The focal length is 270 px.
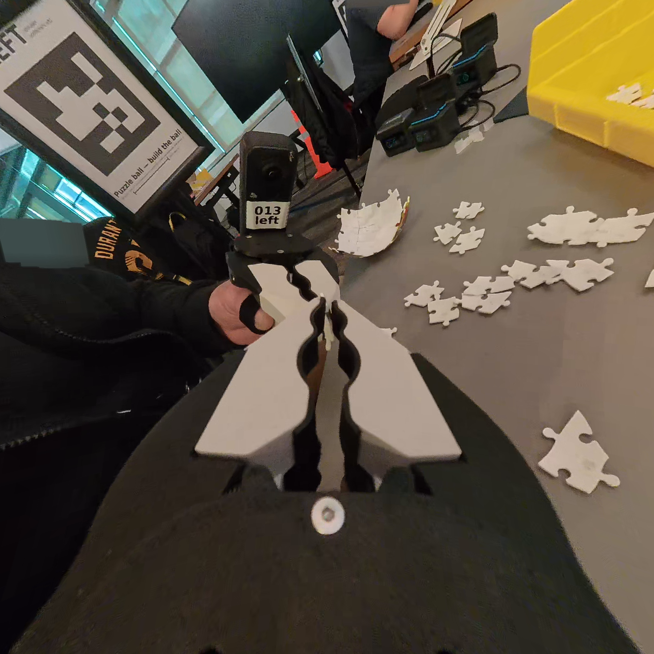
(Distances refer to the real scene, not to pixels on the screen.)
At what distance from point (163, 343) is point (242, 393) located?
1.078ft

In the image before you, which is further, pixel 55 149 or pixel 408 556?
pixel 55 149

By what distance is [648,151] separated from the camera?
0.670ft

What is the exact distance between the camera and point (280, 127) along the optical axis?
422.4 cm

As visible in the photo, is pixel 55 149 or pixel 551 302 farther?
pixel 55 149

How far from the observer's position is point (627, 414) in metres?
0.15

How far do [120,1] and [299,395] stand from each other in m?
5.77

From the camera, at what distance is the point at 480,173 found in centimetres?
36.8

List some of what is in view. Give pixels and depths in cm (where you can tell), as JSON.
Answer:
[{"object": "partly built curved shell", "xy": [371, 226], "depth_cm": 42.9}, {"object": "yellow bin", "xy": [573, 88]}]

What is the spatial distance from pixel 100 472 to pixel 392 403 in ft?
0.96

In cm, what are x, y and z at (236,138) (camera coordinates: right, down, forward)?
(-150.5, -313.7, 456.6)

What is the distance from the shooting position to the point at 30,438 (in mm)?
208

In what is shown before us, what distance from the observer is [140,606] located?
0.130ft

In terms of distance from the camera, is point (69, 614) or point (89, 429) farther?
point (89, 429)

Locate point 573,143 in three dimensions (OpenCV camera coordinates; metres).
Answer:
(0.270, -0.201, 0.301)

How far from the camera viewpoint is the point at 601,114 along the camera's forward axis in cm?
23.1

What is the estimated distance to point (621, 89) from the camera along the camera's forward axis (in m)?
0.30

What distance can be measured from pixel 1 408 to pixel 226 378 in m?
0.26
